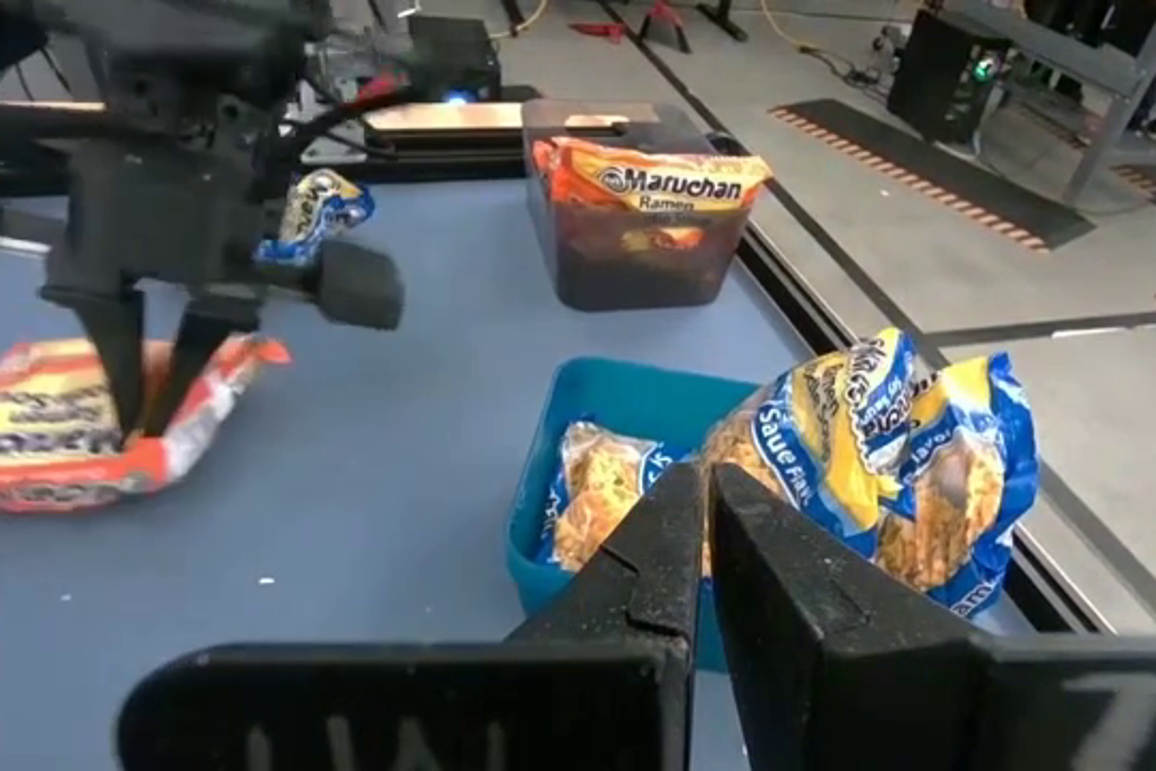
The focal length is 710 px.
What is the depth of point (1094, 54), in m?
2.66
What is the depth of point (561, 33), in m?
3.70
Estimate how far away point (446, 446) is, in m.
0.38
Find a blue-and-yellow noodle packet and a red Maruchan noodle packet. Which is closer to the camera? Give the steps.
Blue-and-yellow noodle packet: at (970, 467), depth ≈ 25.4 cm
Red Maruchan noodle packet: at (52, 459), depth ≈ 30.4 cm
Depths: 25.4 < 30.4
Closer: blue-and-yellow noodle packet
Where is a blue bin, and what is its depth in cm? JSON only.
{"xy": [662, 405], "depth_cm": 35.1}
